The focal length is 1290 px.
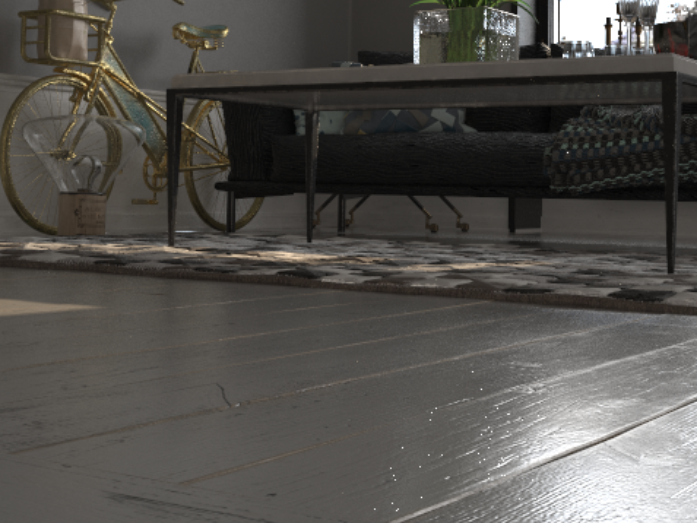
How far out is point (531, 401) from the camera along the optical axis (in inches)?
47.7

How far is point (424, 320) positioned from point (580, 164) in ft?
7.80

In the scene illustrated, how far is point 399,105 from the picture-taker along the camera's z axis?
4.01 metres

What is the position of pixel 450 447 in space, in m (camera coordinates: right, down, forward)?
(0.08, 0.14, 0.99)

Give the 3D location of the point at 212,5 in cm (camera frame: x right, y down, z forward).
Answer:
(-61, -116, 575)

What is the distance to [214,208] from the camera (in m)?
5.84

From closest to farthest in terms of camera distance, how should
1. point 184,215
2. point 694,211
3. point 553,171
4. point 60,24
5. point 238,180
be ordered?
point 553,171 < point 60,24 < point 238,180 < point 184,215 < point 694,211

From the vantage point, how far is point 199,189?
5.74m

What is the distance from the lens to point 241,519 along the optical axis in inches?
30.2

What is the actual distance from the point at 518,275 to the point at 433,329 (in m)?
0.84

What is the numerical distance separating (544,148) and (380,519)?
3.70 meters

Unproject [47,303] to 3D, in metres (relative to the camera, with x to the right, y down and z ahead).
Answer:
(-0.49, 0.07, 2.11)

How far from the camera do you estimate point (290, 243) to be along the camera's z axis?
4.19 metres

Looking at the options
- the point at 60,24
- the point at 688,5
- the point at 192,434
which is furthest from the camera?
the point at 60,24

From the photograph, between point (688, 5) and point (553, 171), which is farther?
point (553, 171)

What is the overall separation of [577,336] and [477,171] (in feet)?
8.91

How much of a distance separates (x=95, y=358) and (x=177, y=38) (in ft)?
12.9

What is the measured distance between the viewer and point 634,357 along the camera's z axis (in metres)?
1.56

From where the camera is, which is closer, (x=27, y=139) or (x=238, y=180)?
(x=27, y=139)

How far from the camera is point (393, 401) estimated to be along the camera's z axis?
121cm

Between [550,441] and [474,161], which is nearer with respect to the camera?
[550,441]

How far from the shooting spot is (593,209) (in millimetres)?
6360

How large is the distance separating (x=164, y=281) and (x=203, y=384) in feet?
4.56
